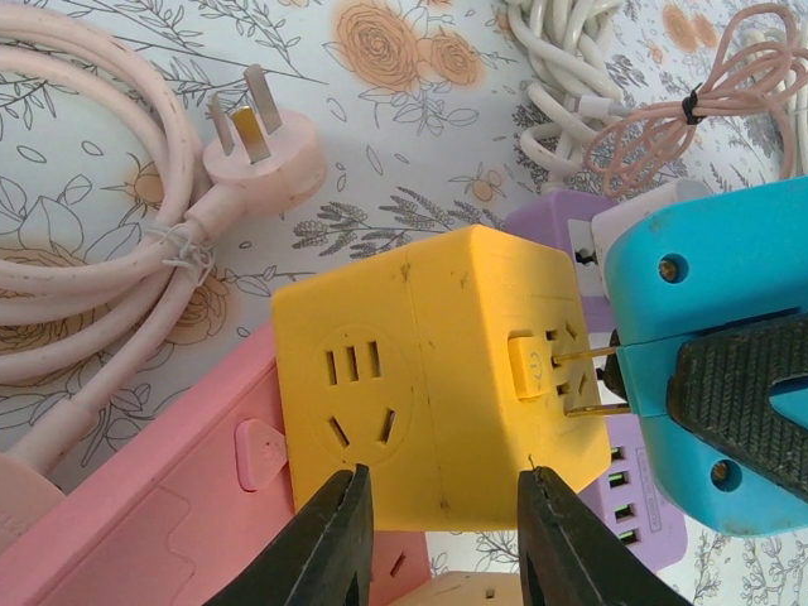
Under 0.3 meters from my fingertips to the purple power strip at x=551, y=221? Answer in JSON. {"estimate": true}
Find the left/right offset of the plug at x=268, y=171 relative to the tips of the gripper. Use metres. Answer in JSON. Use signs: + is right. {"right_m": -0.052}
How far does the hand need to go straight ahead to be even with the plug at x=268, y=171? Use metres. Answer in JSON. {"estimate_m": 0.090}
